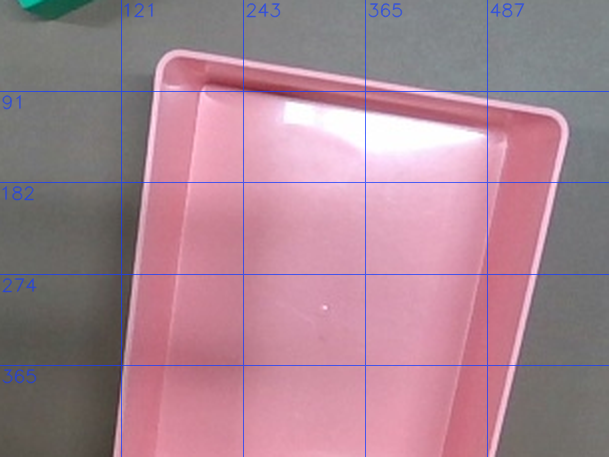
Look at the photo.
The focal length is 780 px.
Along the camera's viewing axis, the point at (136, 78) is 55.9 centimetres out.
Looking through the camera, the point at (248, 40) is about 55.4 centimetres away.
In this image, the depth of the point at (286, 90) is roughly 53.9 centimetres.
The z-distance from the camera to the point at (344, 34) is 55.2 centimetres.
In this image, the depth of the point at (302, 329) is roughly 57.5 centimetres.
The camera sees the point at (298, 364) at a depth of 57.8 centimetres.
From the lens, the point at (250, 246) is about 56.9 centimetres away.
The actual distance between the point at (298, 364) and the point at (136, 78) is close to 23.8 centimetres.
